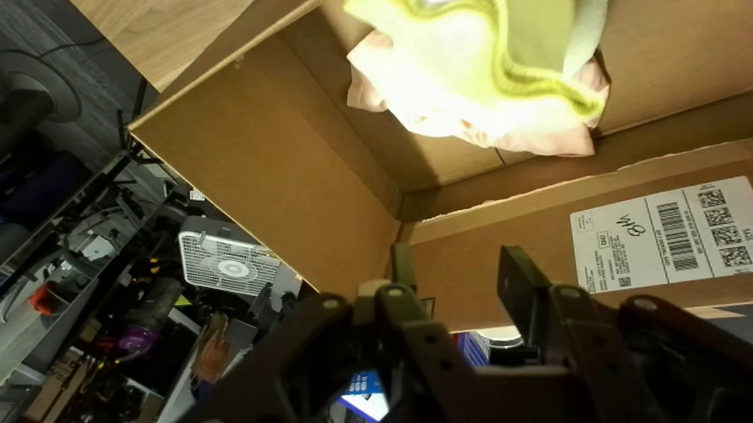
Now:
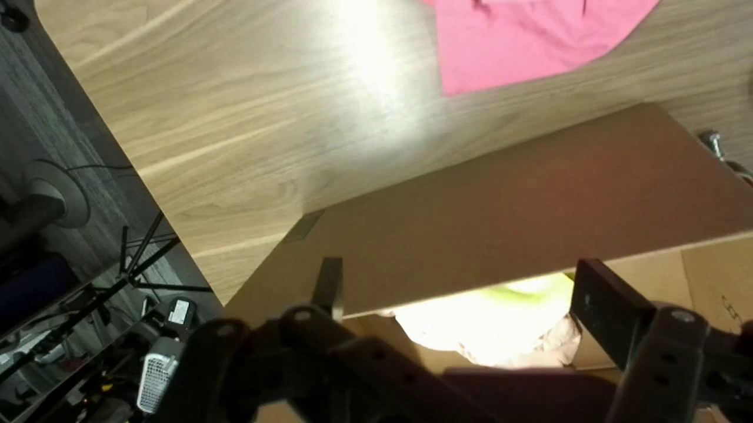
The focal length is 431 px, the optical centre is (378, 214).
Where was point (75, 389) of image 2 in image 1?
[124, 273]
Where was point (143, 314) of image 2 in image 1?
[166, 197]
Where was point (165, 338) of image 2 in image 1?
[192, 217]
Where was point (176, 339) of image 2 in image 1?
[203, 216]
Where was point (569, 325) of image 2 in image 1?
[595, 72]
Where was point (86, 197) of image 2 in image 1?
[69, 84]
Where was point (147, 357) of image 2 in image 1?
[180, 236]
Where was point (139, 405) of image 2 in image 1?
[187, 280]
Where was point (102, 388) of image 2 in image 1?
[151, 270]
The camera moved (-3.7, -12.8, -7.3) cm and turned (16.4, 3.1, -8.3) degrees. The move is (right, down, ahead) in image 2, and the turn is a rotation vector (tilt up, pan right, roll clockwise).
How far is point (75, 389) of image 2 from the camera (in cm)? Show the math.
In image 1: (124, 273)
Lens distortion: small
With the camera's turn undone = (124, 273) rotated by (-16.4, -3.1, 8.3) degrees = (55, 367)
Shift in y = 367 - 389 = -22 px
Pixels from centre = 367 - 214 = 153 px
Depth = (focal length * move down - pixels from centre * move ahead) / shift = (431 * (-12.8) - 153 * (-7.3)) / (-22) = (-5516.8 - (-1116.9)) / (-22) = -4399.9 / (-22) = 200.0 cm
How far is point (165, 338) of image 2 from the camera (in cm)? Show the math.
In image 1: (192, 217)
Lens distortion: small
With the camera's turn undone = (192, 217) rotated by (-16.4, -3.1, 8.3) degrees = (149, 314)
Shift in y = 314 - 338 = -24 px
Pixels from centre = 314 - 214 = 100 px
Depth = (focal length * move down - pixels from centre * move ahead) / shift = (431 * (-12.8) - 100 * (-7.3)) / (-24) = (-5516.8 - (-730)) / (-24) = -4786.8 / (-24) = 199.5 cm
